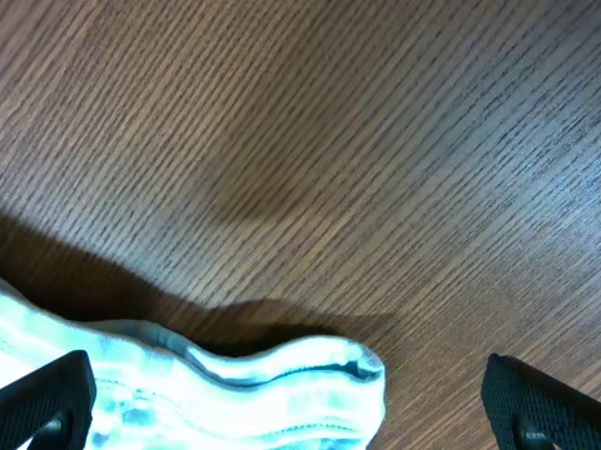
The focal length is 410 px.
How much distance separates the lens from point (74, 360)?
0.283 feet

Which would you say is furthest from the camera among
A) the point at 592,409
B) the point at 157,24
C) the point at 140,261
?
the point at 140,261

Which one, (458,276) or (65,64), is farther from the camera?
(458,276)

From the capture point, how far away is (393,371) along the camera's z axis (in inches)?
6.22

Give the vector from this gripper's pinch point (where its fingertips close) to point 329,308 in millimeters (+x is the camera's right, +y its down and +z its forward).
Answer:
(12, -4, 54)

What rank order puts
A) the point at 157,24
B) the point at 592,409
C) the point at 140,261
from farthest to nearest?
the point at 140,261 → the point at 157,24 → the point at 592,409

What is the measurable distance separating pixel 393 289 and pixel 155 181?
0.297 ft

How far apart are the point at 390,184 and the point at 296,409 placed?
85 millimetres

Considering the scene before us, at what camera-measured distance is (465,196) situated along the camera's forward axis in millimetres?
139

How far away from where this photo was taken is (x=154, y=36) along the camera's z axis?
120 millimetres

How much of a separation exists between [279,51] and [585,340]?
0.157 meters

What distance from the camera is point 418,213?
14.0 centimetres

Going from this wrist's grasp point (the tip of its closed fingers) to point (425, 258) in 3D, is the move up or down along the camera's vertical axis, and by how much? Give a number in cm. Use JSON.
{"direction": "up", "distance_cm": 2.3}

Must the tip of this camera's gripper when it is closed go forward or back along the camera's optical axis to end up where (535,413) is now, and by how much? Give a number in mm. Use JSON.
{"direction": "back", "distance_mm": 18}

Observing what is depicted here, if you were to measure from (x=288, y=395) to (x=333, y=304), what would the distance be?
1.40 inches

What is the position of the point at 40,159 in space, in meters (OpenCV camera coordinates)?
(-0.083, -0.021, 0.128)

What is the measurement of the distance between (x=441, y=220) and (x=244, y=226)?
0.222 ft

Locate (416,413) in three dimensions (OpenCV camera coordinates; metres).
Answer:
(0.047, 0.076, 0.164)

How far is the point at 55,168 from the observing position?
0.129 metres

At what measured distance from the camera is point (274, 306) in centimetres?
14.7

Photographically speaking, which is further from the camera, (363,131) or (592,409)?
(363,131)

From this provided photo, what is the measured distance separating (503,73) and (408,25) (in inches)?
1.35

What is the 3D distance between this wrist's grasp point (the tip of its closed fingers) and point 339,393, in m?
0.056

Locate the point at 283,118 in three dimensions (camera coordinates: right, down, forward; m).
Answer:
(-0.005, -0.034, 0.128)

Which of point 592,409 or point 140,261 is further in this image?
point 140,261

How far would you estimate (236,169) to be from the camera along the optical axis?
0.132 metres

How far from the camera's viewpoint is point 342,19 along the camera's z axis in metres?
0.121
